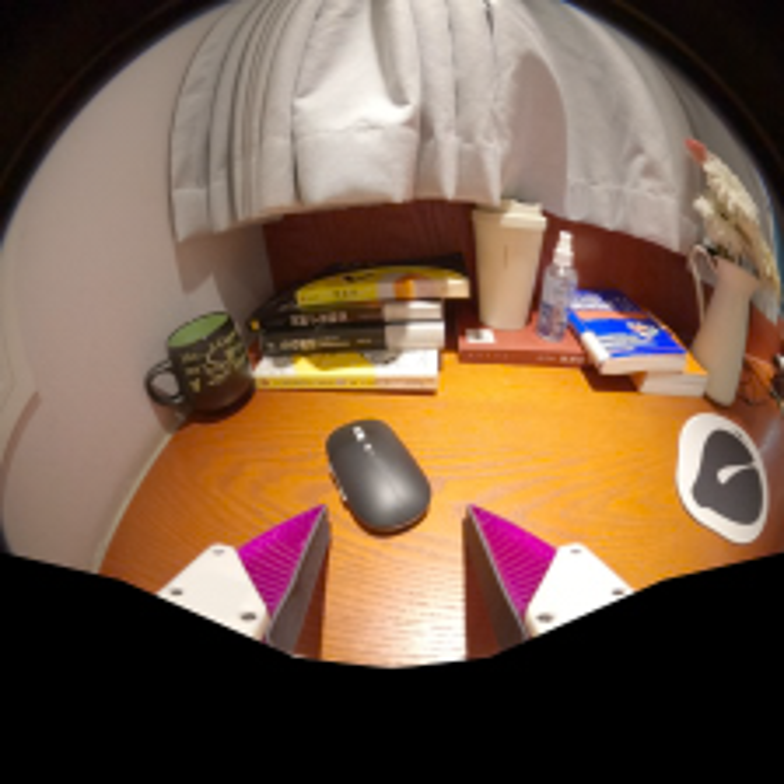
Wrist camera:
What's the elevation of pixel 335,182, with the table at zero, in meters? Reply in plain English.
Relative to the table, the height of pixel 335,182 is 0.213 m.
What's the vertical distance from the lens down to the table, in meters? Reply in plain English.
The camera is 0.197 m above the table.
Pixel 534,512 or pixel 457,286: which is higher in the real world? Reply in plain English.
Of pixel 534,512 and pixel 457,286, pixel 457,286 is higher.
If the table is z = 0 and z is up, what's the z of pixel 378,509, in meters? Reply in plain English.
Measured up from the table, pixel 378,509 is at 0.020 m.
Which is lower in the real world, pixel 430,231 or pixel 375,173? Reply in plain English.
The one that's lower is pixel 430,231.
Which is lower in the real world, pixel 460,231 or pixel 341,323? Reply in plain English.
Of pixel 460,231 and pixel 341,323, pixel 341,323 is lower.
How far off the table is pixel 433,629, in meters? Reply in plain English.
Pixel 433,629 is 0.000 m above the table.
